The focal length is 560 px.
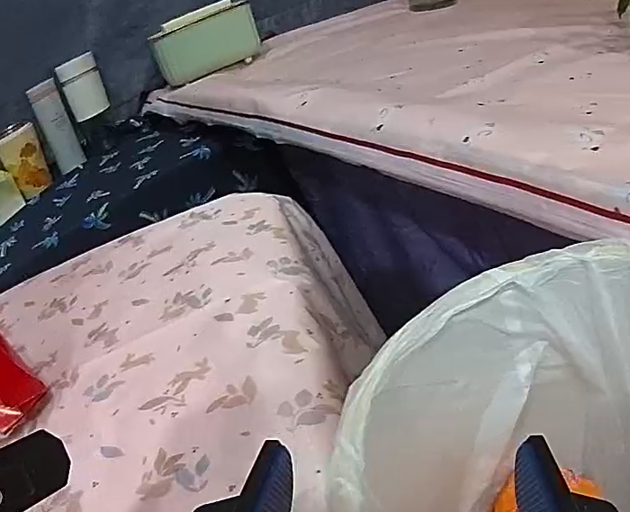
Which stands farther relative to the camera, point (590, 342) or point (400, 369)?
point (590, 342)

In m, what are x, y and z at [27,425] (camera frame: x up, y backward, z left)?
(-0.114, -0.353, 0.213)

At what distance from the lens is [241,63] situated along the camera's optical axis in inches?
39.58

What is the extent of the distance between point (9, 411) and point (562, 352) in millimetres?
375

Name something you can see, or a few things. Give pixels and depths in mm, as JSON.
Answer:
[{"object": "lined bin", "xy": [607, 289], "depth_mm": 298}]

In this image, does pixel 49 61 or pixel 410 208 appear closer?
pixel 410 208

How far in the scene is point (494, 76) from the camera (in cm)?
55.0

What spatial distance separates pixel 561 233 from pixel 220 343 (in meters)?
0.235

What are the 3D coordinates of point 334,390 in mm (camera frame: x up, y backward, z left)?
(-75, -304, -10)

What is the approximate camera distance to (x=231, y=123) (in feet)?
2.445

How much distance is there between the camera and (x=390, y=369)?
273 millimetres

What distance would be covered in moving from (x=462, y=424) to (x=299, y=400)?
0.361 feet

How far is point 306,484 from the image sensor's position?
0.239 m

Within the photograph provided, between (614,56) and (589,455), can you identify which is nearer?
(589,455)

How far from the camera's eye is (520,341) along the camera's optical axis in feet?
1.051

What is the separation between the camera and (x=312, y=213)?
37.53 inches

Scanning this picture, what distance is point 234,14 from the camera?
939 mm

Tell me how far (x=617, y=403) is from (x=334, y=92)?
0.428m
